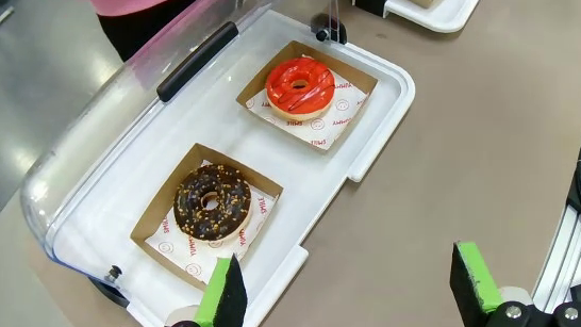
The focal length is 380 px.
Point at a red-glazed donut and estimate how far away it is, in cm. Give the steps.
Pixel: (300, 85)
Endpoints: (266, 88), (334, 88)
Size in pixels = 334 - 266 = 68 px
Physical size ≈ 8.9 cm
Depth = focal length * physical size / size in pixels = 380 * 8.9 / 68 = 49.7 cm
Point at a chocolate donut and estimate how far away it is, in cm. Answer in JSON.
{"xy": [213, 198], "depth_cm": 41.9}
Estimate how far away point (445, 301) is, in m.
0.397
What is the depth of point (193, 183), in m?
0.419
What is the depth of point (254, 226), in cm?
41.7
